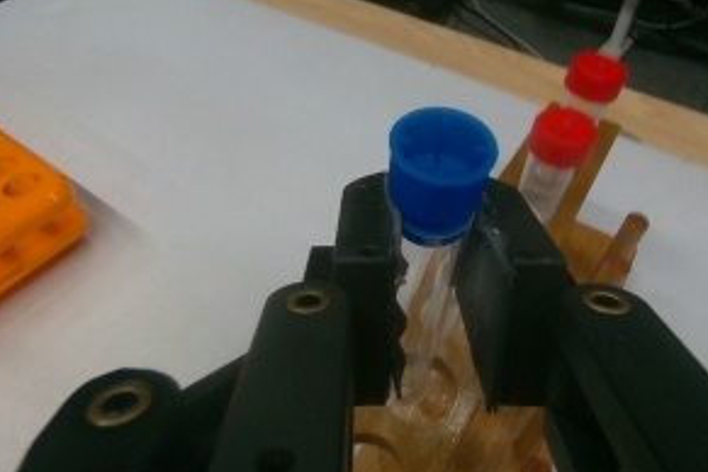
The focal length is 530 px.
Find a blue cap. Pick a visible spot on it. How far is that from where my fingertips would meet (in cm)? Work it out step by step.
Where the fingertips would meet: pixel (415, 222), depth ≈ 11.2 cm
Blue cap: pixel (441, 139), depth ≈ 7.3 cm
Forward = object depth − fingertip depth = 7.3 − 11.2 = -3.9 cm
Right of the fingertips ≈ 0.1 cm
Down from the fingertips ≈ -1.4 cm
Straight-line distance = √(forward² + right² + down²) = √((-3.9)² + 0.1² + (-1.4)²) = 4.1 cm
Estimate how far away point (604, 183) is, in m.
0.345
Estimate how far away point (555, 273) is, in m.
0.066
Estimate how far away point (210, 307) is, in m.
0.274
